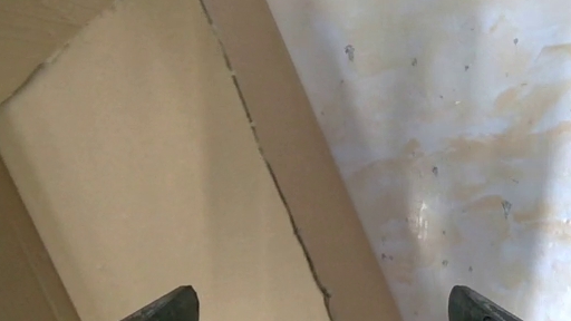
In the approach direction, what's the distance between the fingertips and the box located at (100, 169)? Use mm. 99 mm more.
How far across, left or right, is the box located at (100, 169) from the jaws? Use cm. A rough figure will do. 11 cm left, approximately.
